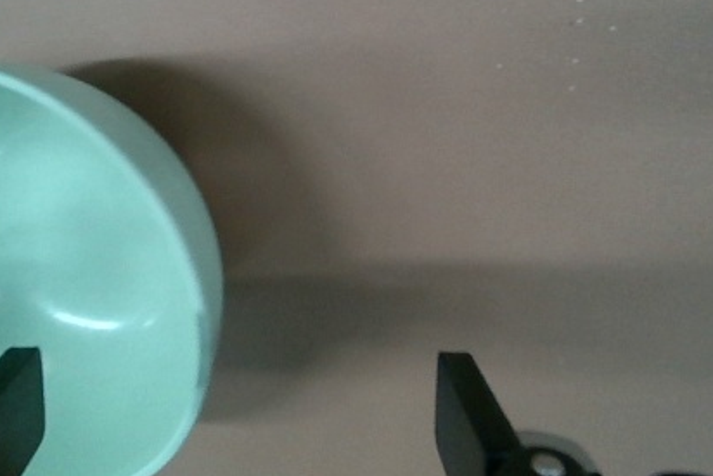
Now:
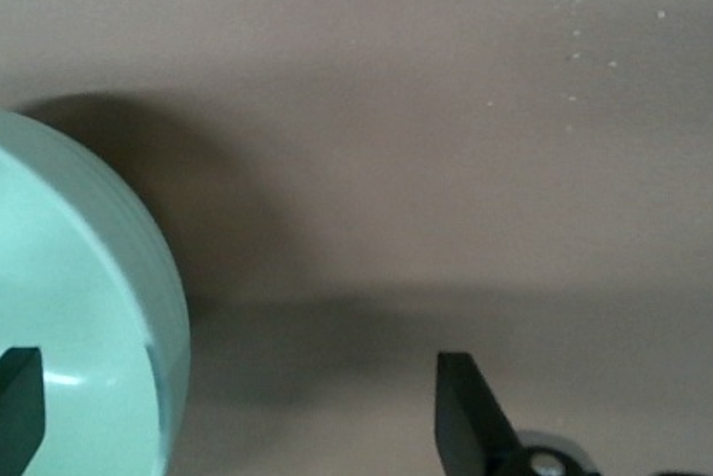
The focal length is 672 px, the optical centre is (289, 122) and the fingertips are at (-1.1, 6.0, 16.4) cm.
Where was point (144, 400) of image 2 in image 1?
[177, 344]
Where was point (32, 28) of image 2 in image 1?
out of view
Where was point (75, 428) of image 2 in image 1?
[113, 368]
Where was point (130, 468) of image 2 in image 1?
[164, 404]
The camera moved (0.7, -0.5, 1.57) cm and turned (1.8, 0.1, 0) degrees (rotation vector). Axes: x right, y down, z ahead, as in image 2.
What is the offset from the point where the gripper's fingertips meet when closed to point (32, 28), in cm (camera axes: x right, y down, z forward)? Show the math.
In image 1: out of view, so can't triangulate
Depth by eye ≈ 19.7 cm
Right of the camera = (x - centre x) * depth / focal length = (32 - 289) * 19.7 / 672 = -7.5 cm
Down from the camera = (y - centre y) * depth / focal length = (28 - 122) * 19.7 / 672 = -2.8 cm
Offset = (right, down, depth) - fingertips = (-7.5, -2.8, 19.7) - (-1.1, 6.0, 16.4) = (-6.4, -8.8, 3.3) cm
Would closing now pinch that exact spot? no
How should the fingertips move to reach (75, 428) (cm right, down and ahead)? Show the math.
In image 1: (113, 368)
Lens distortion: small
Corrected for the turn = (113, 368) rotated by (-1.8, -0.1, 0) degrees = (110, 392)
Disparity in y = 392 - 428 = -36 px
Pixels from centre = 392 - 122 = 270 px
Depth = (focal length * move down - pixels from centre * move ahead) / disparity = (672 * (-0.5) - 270 * 1.57) / (-36) = (-336 - 423.9) / (-36) = -759.9 / (-36) = 21.1 cm
Right of the camera = (x - centre x) * depth / focal length = (75 - 289) * 21.1 / 672 = -6.7 cm
Down from the camera = (y - centre y) * depth / focal length = (428 - 122) * 21.1 / 672 = 9.6 cm
Offset = (right, down, depth) - fingertips = (-6.7, 9.6, 21.1) - (-1.1, 6.0, 16.4) = (-5.6, 3.6, 4.7) cm
Would closing now pinch that exact spot? no
